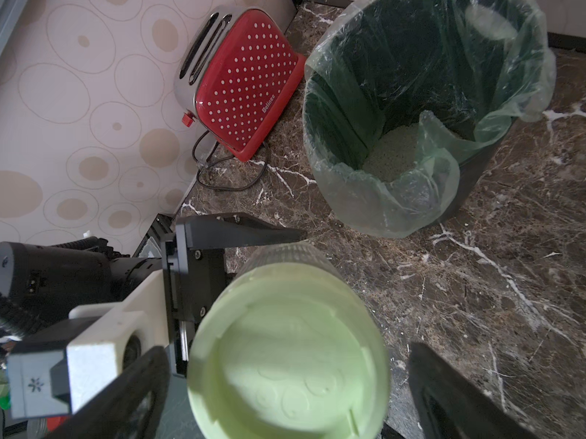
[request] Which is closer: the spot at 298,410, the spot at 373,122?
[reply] The spot at 298,410
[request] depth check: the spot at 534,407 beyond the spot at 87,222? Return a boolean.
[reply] False
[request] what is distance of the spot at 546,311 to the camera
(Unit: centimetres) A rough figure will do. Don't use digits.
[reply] Thirty-three centimetres
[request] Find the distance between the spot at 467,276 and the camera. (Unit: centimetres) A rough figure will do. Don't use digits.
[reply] Thirty-eight centimetres
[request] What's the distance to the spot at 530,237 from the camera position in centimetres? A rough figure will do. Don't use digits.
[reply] Thirty-six centimetres
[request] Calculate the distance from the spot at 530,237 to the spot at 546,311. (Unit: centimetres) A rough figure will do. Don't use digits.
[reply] Nine centimetres
